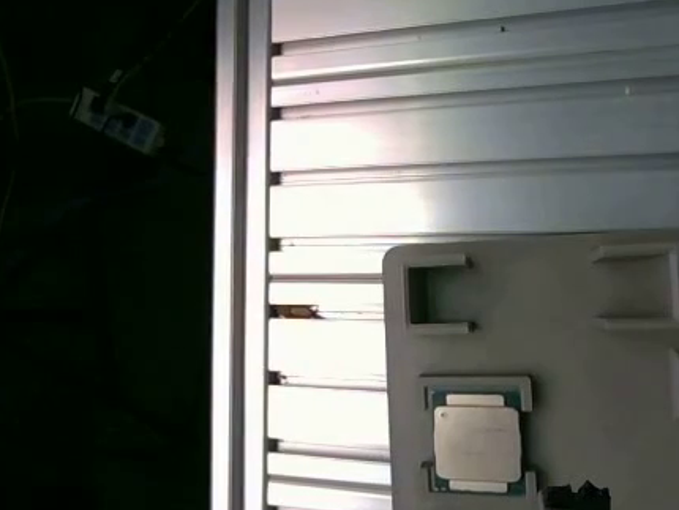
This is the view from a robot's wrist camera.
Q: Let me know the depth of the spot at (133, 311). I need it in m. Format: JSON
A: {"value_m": 1.32}
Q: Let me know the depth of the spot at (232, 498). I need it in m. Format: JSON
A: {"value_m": 0.36}
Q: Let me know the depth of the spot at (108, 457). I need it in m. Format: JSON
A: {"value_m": 1.32}
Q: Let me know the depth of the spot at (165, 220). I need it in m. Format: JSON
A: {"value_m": 1.32}
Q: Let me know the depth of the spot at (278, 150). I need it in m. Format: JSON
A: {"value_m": 0.37}
